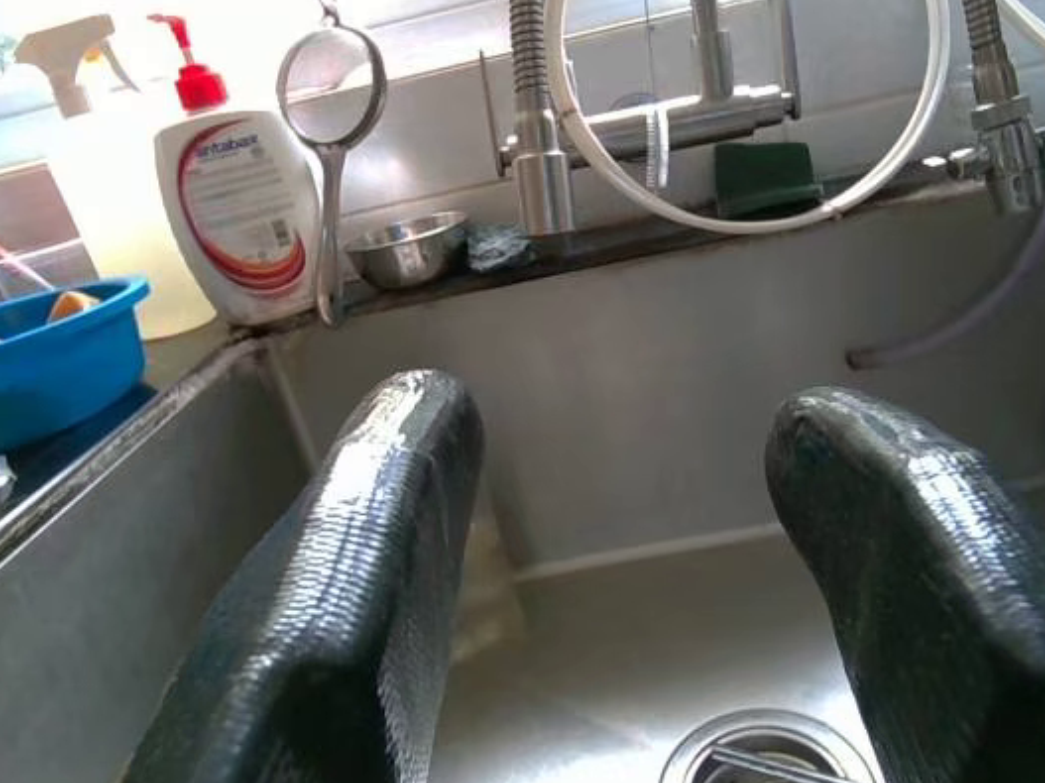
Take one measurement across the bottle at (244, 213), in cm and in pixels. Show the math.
Physical span ≈ 16.0 cm
Edge pixels: (207, 66), (271, 320)
Apparent span = √((271 - 207)² + (320 - 66)²) = 262 px
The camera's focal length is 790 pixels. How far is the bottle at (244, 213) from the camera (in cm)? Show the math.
Depth = focal length × physical span / apparent span = 790 × 16.0 / 262 = 48.2 cm
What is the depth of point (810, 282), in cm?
50.6
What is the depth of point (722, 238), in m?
0.491
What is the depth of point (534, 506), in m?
0.565
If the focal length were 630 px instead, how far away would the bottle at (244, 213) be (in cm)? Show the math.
Depth = focal length × physical span / apparent span = 630 × 16.0 / 262 = 38.5 cm
